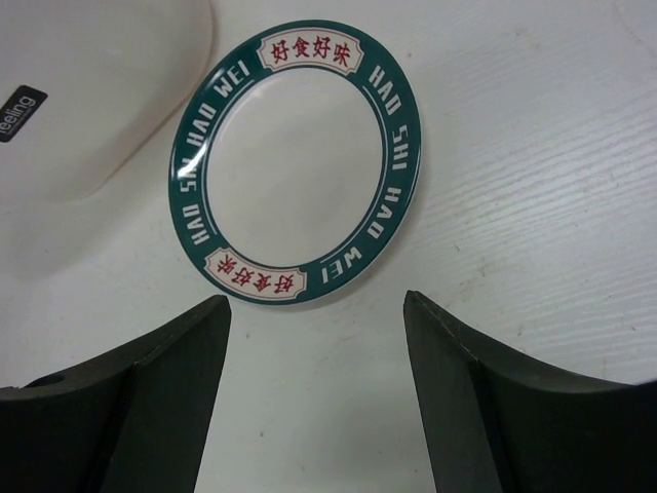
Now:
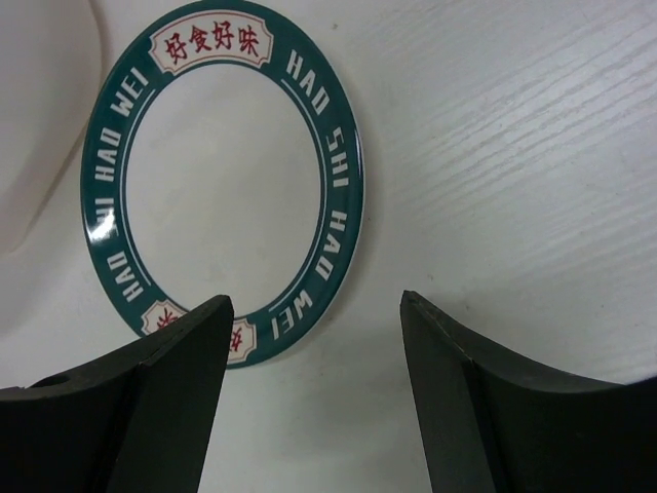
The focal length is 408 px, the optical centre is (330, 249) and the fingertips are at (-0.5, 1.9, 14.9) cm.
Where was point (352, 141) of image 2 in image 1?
[415, 136]
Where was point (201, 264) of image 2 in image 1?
[266, 221]
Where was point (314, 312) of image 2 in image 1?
[362, 263]
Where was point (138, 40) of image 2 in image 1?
[250, 40]
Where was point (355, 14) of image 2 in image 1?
[427, 49]
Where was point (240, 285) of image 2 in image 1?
[297, 240]
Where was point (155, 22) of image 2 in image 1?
[269, 29]
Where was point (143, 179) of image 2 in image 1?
[227, 147]
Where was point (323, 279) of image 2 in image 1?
[374, 238]
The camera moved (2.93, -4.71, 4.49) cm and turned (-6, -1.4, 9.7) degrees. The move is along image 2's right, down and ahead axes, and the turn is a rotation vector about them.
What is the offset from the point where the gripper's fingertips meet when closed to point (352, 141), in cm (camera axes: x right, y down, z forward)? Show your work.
Same point in image 1: (415, 136)
Lens distortion: small
With the camera's turn undone = (415, 136) rotated by (6, 1.4, -9.7) degrees = (404, 74)
Disparity in y = 74 − 141 = -67 px
Pixels from centre = 74 − 249 = -175 px
Depth = (focal length × move down − pixels from centre × move ahead) ÷ disparity = (408 × (-4.71) − (-175) × 4.49) ÷ (-67) = (-1921.68 − (-785.75)) ÷ (-67) = -1135.93 ÷ (-67) = 17.0 cm
Right of the camera = (x − centre x) × depth ÷ focal length = (352 − 330) × 17.0 ÷ 408 = 0.9 cm
Down from the camera = (y − centre y) × depth ÷ focal length = (141 − 249) × 17.0 ÷ 408 = -4.5 cm
From the fingertips = (right, down, depth) − fingertips = (0.9, -4.5, 17.0) − (-0.5, 1.9, 14.9) = (1.4, -6.4, 2.1) cm
Between the fingers? no
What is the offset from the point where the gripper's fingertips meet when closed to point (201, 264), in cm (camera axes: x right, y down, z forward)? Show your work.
Same point in image 1: (266, 221)
Lens distortion: small
With the camera's turn undone = (266, 221) rotated by (6, 1.4, -9.7) degrees = (268, 188)
Disparity in y = 188 − 264 = -76 px
Pixels from centre = 188 − 249 = -61 px
Depth = (focal length × move down − pixels from centre × move ahead) ÷ disparity = (408 × (-4.71) − (-61) × 4.49) ÷ (-76) = (-1921.68 − (-273.89)) ÷ (-76) = -1647.79 ÷ (-76) = 21.7 cm
Right of the camera = (x − centre x) × depth ÷ focal length = (201 − 330) × 21.7 ÷ 408 = -6.9 cm
Down from the camera = (y − centre y) × depth ÷ focal length = (264 − 249) × 21.7 ÷ 408 = 0.8 cm
From the fingertips = (right, down, depth) − fingertips = (-6.9, 0.8, 21.7) − (-0.5, 1.9, 14.9) = (-6.4, -1.1, 6.8) cm
Between the fingers? no
